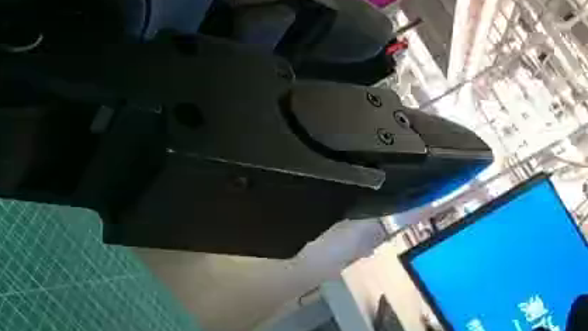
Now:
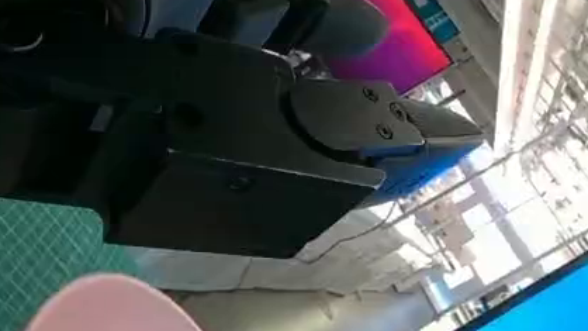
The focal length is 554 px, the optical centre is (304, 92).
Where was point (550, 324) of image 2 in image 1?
[497, 243]
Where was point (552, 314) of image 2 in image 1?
[498, 234]
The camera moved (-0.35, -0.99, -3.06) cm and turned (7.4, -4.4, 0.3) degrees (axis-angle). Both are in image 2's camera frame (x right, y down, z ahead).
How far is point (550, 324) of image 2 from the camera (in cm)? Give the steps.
Match in image 1: (497, 243)
Lens distortion: small
With the camera's turn undone = (497, 243) rotated by (-7.4, 4.4, -0.3) degrees = (558, 328)
Shift in x = 558 - 550 = 8 px, too small to triangulate
Depth by eye ≈ 105.5 cm
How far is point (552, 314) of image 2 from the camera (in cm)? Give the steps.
Match in image 1: (498, 234)
Lens distortion: small
With the camera's turn undone = (498, 234) rotated by (-7.4, 4.4, -0.3) degrees = (558, 318)
Shift in x = 558 - 552 = 6 px, too small to triangulate
Depth by eye ≈ 105.9 cm
